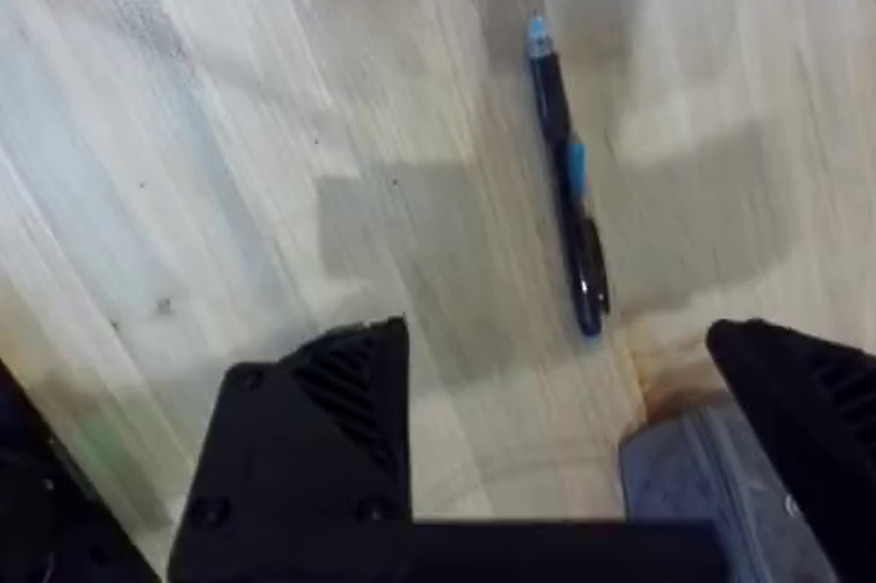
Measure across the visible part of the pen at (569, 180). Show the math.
Actual size: about 14.1 cm
Endpoints: (538, 13), (598, 333)
Size in the image = sqrt((598 - 538)^2 + (333 - 13)^2) = 326 px
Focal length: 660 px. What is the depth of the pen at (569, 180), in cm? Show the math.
Depth = focal length * actual size / size in the image = 660 * 14.1 / 326 = 28.5 cm
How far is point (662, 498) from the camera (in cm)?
31.3
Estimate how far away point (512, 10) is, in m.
0.259
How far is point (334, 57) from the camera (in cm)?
26.5
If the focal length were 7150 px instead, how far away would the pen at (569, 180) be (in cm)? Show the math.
Depth = focal length * actual size / size in the image = 7150 * 14.1 / 326 = 309.2 cm
